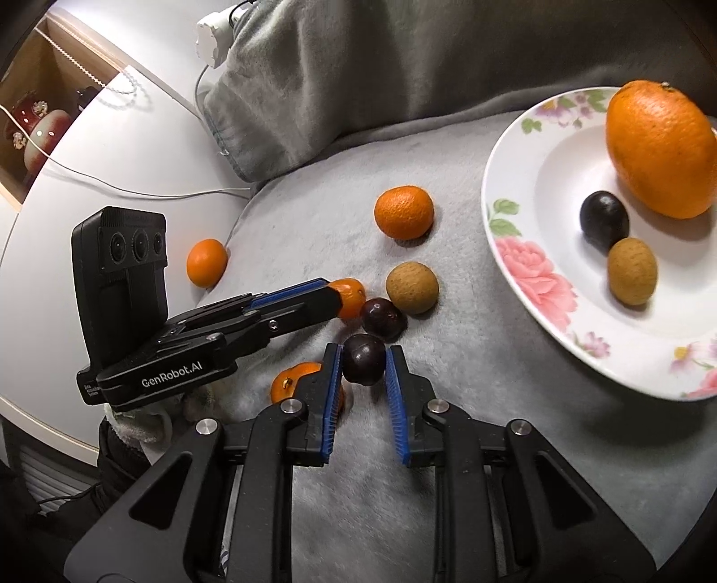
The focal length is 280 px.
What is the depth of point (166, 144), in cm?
33.5
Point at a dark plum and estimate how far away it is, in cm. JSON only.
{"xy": [364, 366], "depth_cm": 12.1}
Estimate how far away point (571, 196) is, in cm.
11.1
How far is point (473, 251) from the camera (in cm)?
14.3
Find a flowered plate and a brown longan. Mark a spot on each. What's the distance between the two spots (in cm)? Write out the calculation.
Flowered plate: pixel (529, 269), depth: about 9.3 cm
Brown longan: pixel (412, 287), depth: about 13.3 cm
Difference across the image: about 4.1 cm
Depth difference = 13.3 - 9.3 = 4.0 cm
Straight-line distance = sqrt(difference across the image^2 + depth difference^2) = sqrt(4.1^2 + 4.0^2) = 5.7 cm
